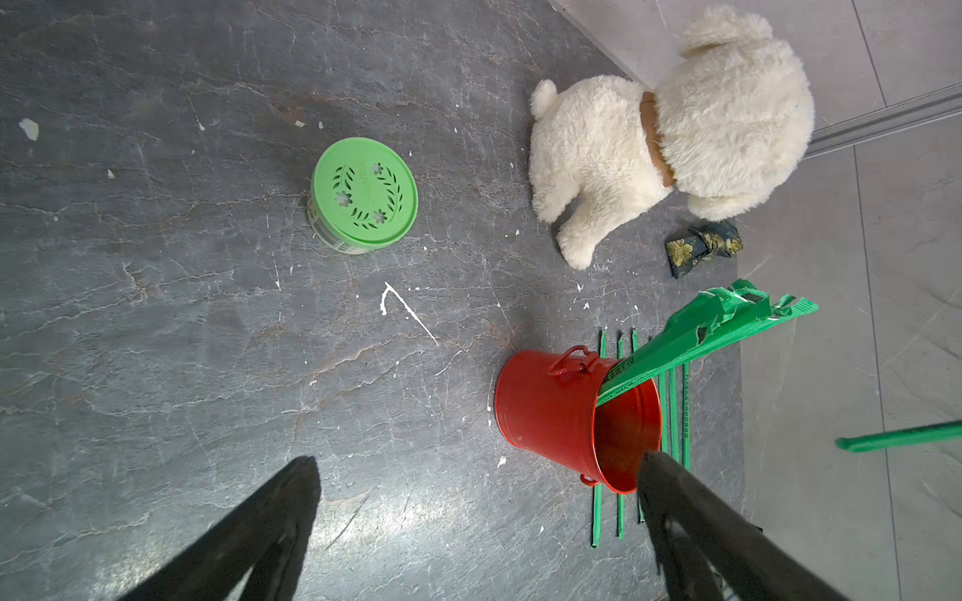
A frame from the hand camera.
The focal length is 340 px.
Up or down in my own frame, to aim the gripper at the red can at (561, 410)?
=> down
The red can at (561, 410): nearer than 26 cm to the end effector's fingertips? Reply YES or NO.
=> YES
